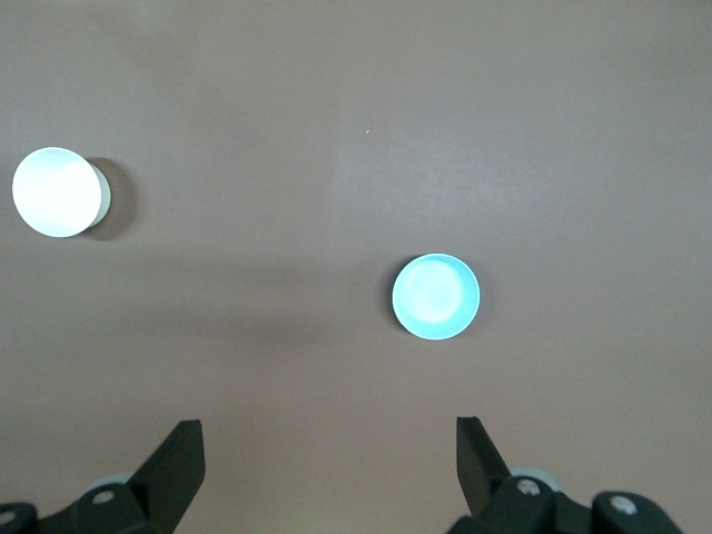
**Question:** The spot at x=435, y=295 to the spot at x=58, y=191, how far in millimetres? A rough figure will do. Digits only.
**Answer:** 553

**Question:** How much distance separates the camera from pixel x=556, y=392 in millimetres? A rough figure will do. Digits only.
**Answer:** 643

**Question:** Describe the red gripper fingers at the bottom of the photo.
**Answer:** The gripper fingers are actually black, not red, and they angle in from the lower left and lower right.

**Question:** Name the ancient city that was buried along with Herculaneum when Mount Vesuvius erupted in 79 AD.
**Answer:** Pompeii was buried along with Herculaneum in that eruption.

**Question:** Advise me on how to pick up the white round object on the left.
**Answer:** Center the open fingers around its sides, then close them gently so it doesn't tip or slip.

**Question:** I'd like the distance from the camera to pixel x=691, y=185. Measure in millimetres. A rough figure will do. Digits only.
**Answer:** 605

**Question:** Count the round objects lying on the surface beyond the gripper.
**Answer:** Two

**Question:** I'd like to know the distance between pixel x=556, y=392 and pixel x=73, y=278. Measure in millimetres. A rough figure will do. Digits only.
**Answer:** 743

